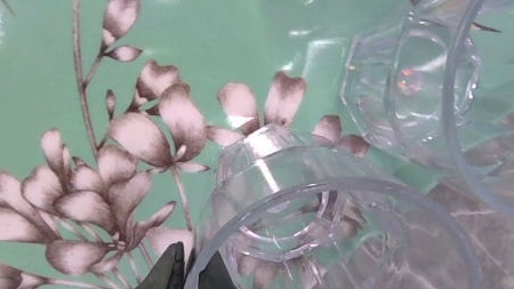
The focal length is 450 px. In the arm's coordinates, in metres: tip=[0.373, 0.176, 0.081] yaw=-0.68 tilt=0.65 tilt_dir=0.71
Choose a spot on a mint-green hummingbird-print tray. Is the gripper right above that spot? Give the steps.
Mint-green hummingbird-print tray: pixel (35, 144)
Spot straight below the gripper: (180, 207)
Error right in the picture: about -0.062 m
Error up in the picture: about 0.031 m
Picture right, in the arm's axes = (cos(yaw), sin(yaw)) = (cos(-0.68), sin(-0.68)) = (0.778, -0.629)
Picture up, in the arm's axes = (-sin(yaw), cos(yaw)) = (0.629, 0.778)
Move = error right * picture right + error up * picture up = -0.062 * (0.778, -0.629) + 0.031 * (0.629, 0.778) = (-0.029, 0.063) m
New position = tip + move = (0.373, 0.176) + (-0.029, 0.063) = (0.344, 0.239) m
Distance to move = sqrt((-0.029)^2 + 0.063^2) = 0.069 m
Lined up (within 0.02 m)? 0.069 >= 0.02, so no
